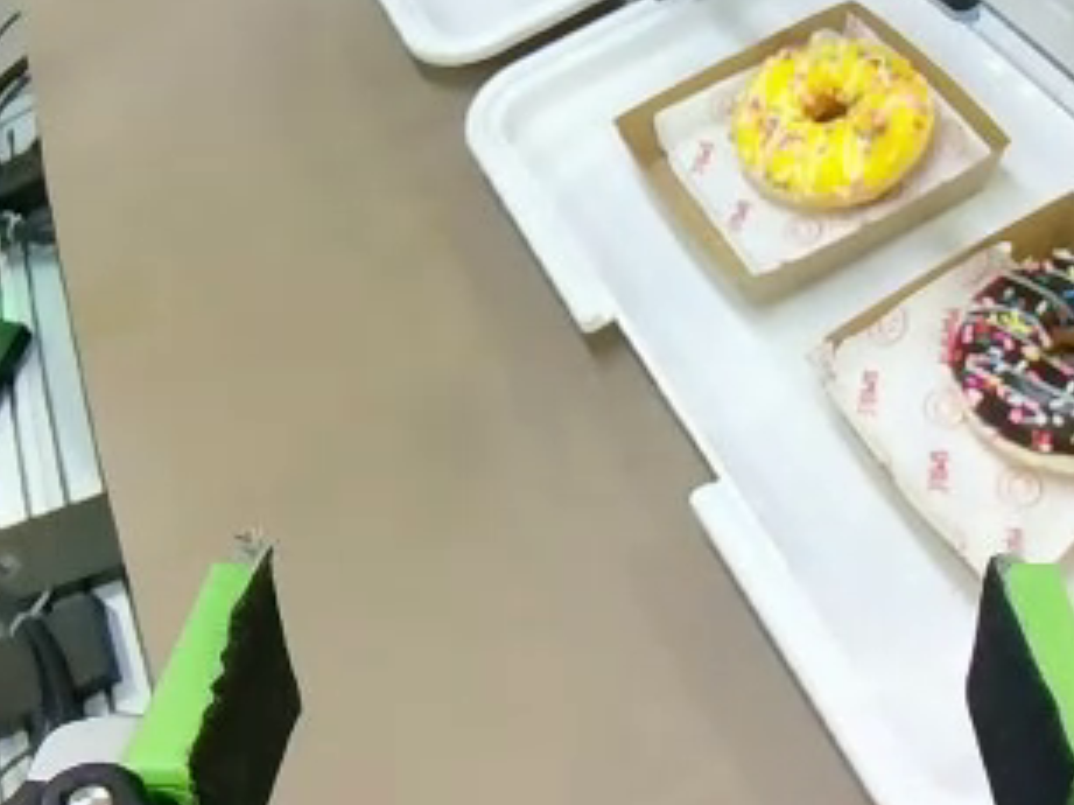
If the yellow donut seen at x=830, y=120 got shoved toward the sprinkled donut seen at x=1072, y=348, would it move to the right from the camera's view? Yes
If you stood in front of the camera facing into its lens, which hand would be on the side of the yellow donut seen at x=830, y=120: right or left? Left
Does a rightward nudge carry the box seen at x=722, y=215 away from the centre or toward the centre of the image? Away from the centre
